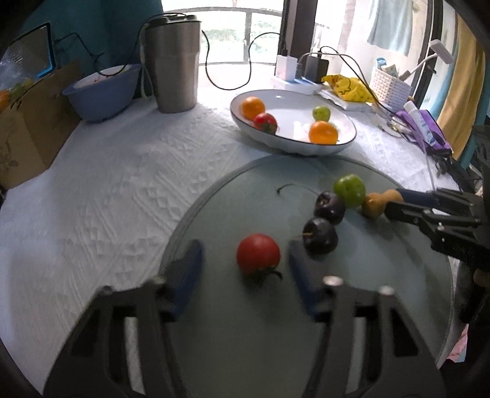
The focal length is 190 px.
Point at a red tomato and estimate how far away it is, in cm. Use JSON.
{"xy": [264, 122], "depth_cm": 19.7}
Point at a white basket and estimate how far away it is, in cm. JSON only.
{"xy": [383, 83], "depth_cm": 32.3}
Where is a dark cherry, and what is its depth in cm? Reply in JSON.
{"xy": [320, 239], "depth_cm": 11.7}
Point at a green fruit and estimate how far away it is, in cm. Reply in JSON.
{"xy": [349, 187], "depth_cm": 14.6}
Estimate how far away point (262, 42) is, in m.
1.409
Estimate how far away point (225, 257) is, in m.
0.127
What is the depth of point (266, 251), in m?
0.106
